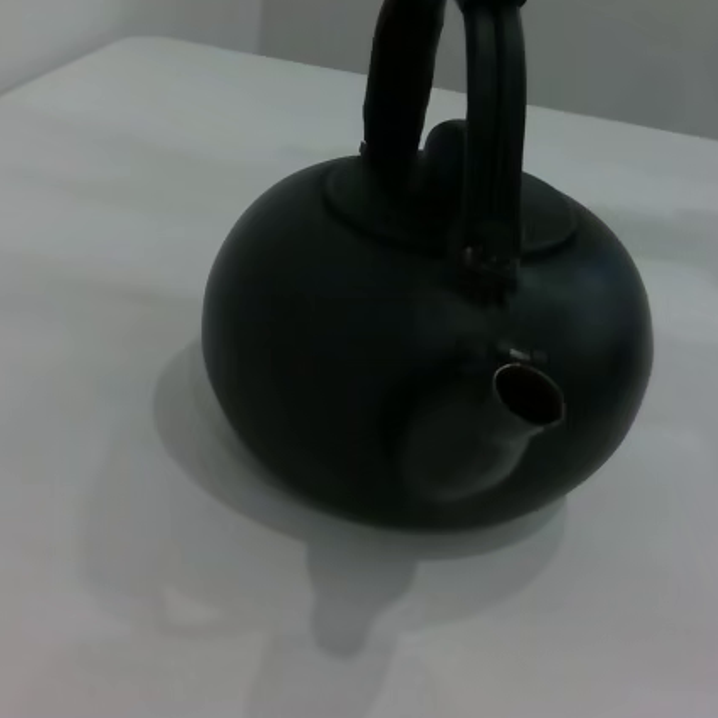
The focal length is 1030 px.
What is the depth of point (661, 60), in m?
0.832
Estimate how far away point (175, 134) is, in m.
0.580
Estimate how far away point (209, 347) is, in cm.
30.9
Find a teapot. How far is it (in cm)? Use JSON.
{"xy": [376, 381], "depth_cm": 25.8}
